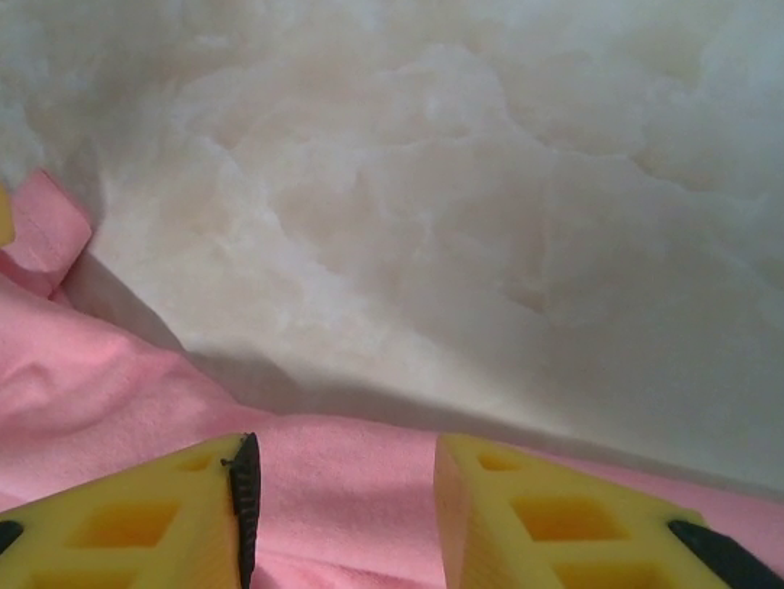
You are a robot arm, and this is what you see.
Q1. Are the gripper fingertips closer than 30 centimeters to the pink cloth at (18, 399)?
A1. Yes.

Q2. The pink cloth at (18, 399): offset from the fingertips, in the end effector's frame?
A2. 10.6 centimeters to the left; 5.3 centimeters down; 7.7 centimeters forward.

